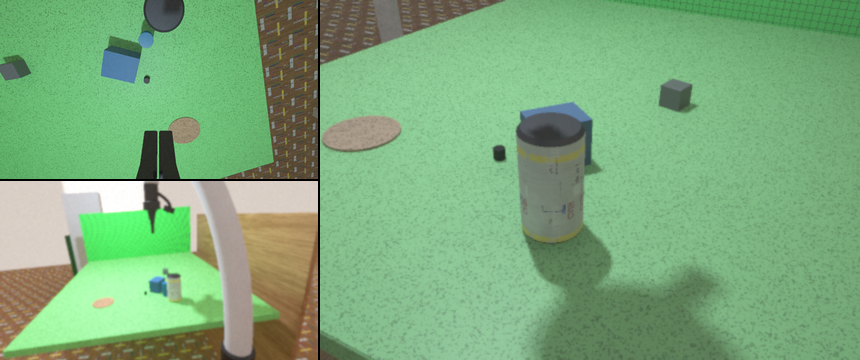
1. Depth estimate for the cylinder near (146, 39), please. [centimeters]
Around 30.7 centimetres.
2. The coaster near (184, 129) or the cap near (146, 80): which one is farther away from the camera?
It's the coaster.
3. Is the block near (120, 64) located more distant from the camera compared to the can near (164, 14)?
yes
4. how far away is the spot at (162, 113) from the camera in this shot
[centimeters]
About 46.1 centimetres.
